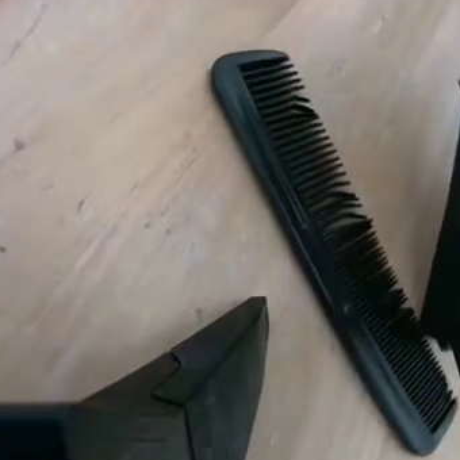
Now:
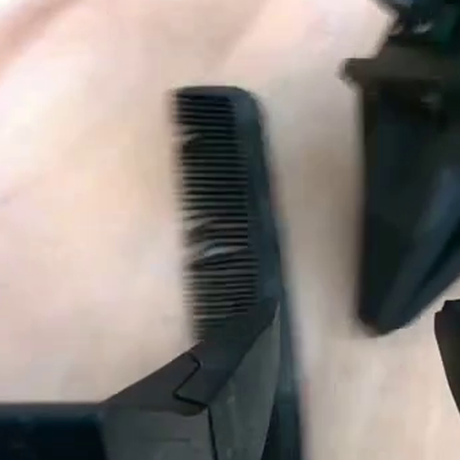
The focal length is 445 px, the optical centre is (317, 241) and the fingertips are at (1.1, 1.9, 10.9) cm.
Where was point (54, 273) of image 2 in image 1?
[75, 246]
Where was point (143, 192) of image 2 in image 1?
[184, 161]
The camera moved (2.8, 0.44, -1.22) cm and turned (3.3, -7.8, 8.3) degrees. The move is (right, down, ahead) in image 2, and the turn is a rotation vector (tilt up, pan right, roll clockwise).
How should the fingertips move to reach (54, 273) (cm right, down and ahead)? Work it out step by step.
Match in image 1: (75, 246)
Lens distortion: small
With the camera's turn undone = (75, 246) rotated by (-3.3, 7.8, -8.3) degrees = (152, 299)
Disparity in x = 152 - 54 = 98 px
Pixels from centre = 152 - 317 = -165 px
Depth = (focal length * move right - pixels from centre * move ahead) / disparity = (445 * 2.8 - (-165) * (-1.22)) / 98 = (1246 - 201.3) / 98 = 1044.7 / 98 = 10.7 cm
Right of the camera = (x - centre x) * depth / focal length = (54 - 317) * 10.7 / 445 = -6.3 cm
Down from the camera = (y - centre y) * depth / focal length = (273 - 241) * 10.7 / 445 = 0.8 cm
Offset = (right, down, depth) - fingertips = (-6.3, 0.8, 10.7) - (1.1, 1.9, 10.9) = (-7.4, -1.1, -0.2) cm
If I closed now, would that point be between the fingertips? no
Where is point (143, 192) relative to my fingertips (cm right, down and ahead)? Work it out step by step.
Match in image 1: (184, 161)
Lens distortion: small
With the camera's turn undone = (184, 161) rotated by (-3.3, 7.8, -8.3) degrees = (241, 204)
Disparity in x = 241 - 143 = 98 px
Pixels from centre = 241 - 317 = -76 px
Depth = (focal length * move right - pixels from centre * move ahead) / disparity = (445 * 2.8 - (-76) * (-1.22)) / 98 = (1246 - 92.72) / 98 = 1153.28 / 98 = 11.8 cm
Right of the camera = (x - centre x) * depth / focal length = (143 - 317) * 11.8 / 445 = -4.6 cm
Down from the camera = (y - centre y) * depth / focal length = (192 - 241) * 11.8 / 445 = -1.3 cm
Offset = (right, down, depth) - fingertips = (-4.6, -1.3, 11.8) - (1.1, 1.9, 10.9) = (-5.7, -3.2, 0.9) cm
If I closed now, would that point be between the fingertips? no
